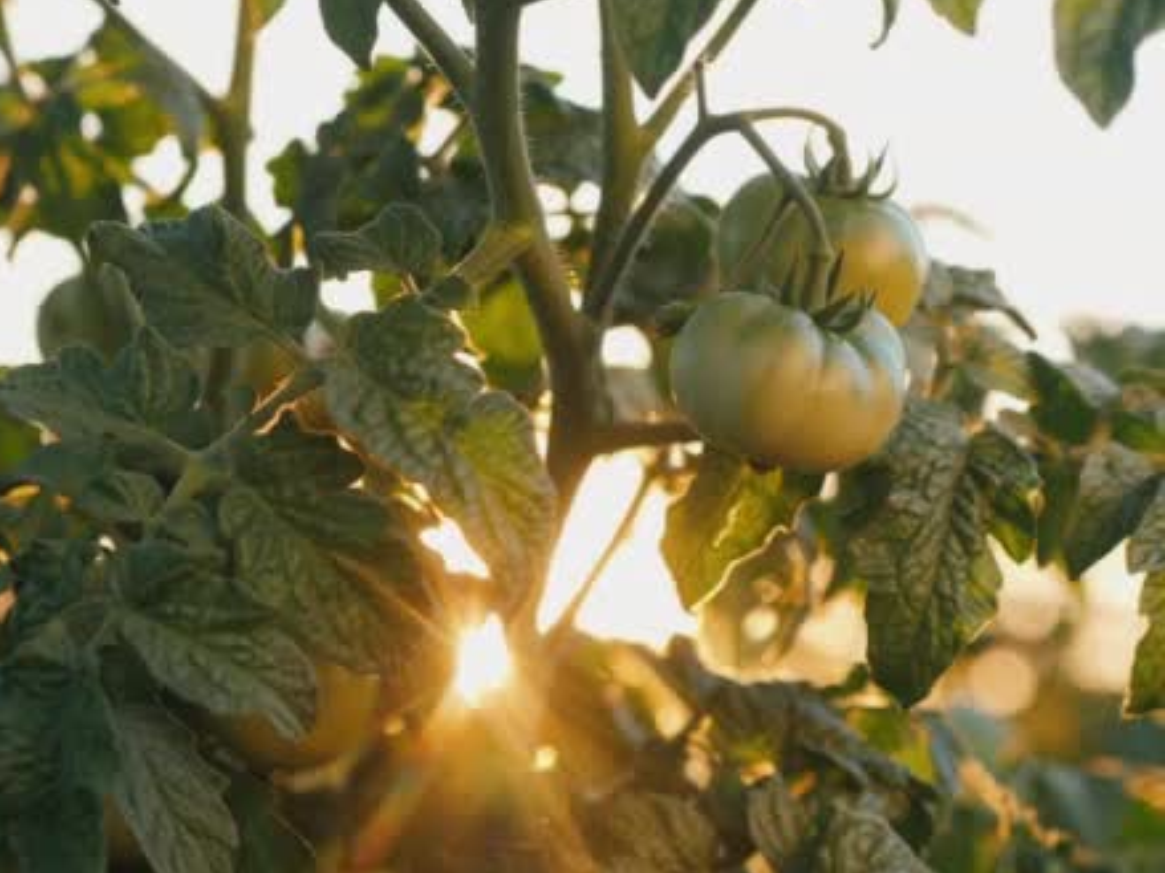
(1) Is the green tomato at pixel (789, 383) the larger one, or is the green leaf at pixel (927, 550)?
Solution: Probably the green leaf.
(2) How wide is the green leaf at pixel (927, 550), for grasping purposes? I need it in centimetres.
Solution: My estimate is 4.4 centimeters.
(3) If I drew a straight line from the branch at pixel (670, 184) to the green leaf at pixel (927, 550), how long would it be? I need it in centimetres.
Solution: 13.4 centimeters
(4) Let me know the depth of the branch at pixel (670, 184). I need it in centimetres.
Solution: It's about 85.4 centimeters away.
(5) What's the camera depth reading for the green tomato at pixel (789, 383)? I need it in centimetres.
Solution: Estimated at 81.5 centimeters.
